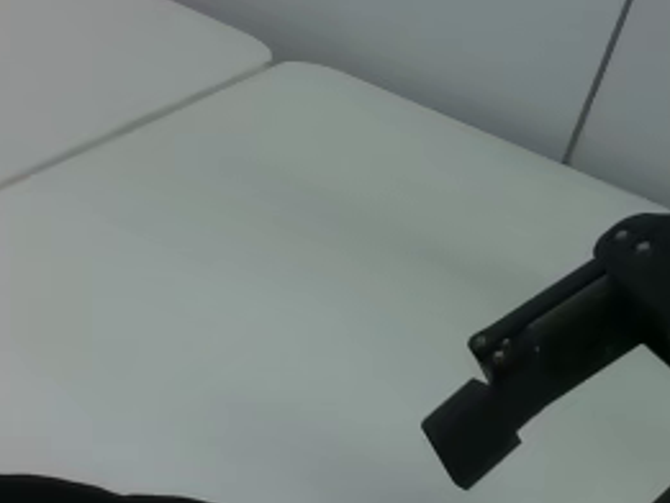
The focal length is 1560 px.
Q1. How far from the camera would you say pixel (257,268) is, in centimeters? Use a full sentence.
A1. The distance from the camera to pixel (257,268) is 62.8 cm.

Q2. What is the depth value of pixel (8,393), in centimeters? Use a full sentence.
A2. Pixel (8,393) sits 49.3 cm from the camera.

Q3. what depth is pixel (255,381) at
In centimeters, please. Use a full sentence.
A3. From the lens, pixel (255,381) is about 54.5 cm away.

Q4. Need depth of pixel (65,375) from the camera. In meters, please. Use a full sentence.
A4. In this image, the depth of pixel (65,375) is roughly 0.513 m.

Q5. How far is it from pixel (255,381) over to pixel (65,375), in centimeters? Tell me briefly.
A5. Straight-line distance, pixel (255,381) to pixel (65,375): 6.9 cm.

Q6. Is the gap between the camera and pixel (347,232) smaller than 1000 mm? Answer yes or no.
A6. Yes

